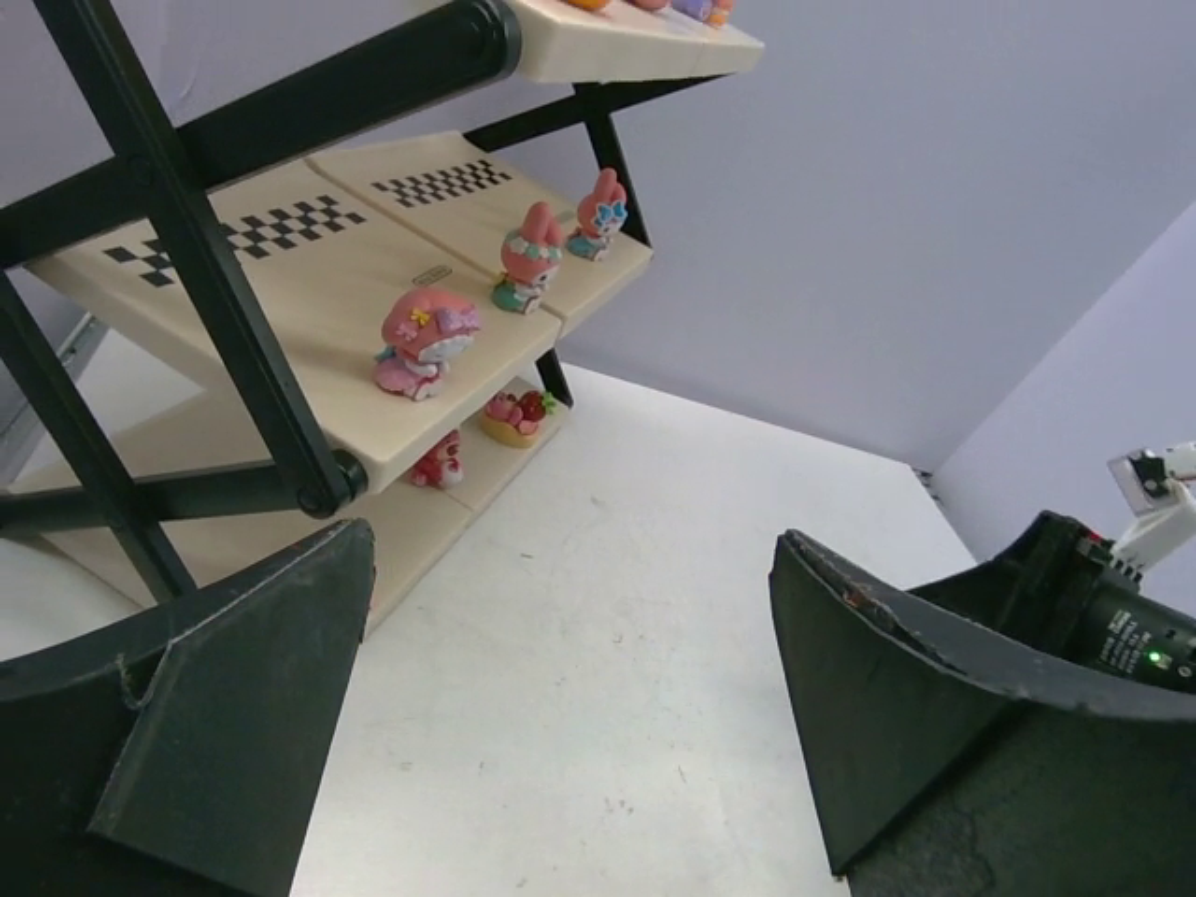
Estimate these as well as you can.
In real life, the pink toy at (430, 326) is about 2 inches long.
In the real scene, the bottom board at (210, 430) and the pink toy at (430, 326) are separated by 12 inches, point to point.
Of the bottom board and the pink toy at (430, 326), the more distant from the viewpoint is the bottom board.
